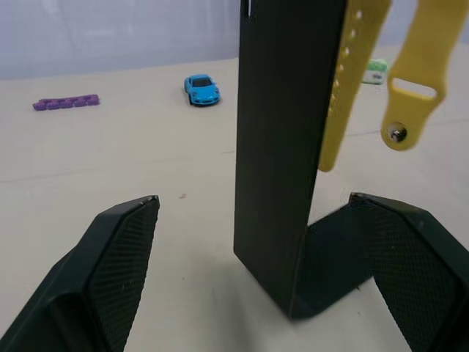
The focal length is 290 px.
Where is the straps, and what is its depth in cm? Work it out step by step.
Position in the image: (414, 59)
Edges: (392, 64), (446, 79)
Apparent size = √((446 − 392)² + (79 − 64)²) = 56 px
True size ≈ 2.4 cm
Distance = focal length × true size / apparent size = 290 × 2.4 / 56 = 12.4 cm
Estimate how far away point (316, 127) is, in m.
0.089
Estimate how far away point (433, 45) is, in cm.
11.8
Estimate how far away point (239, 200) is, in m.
0.153
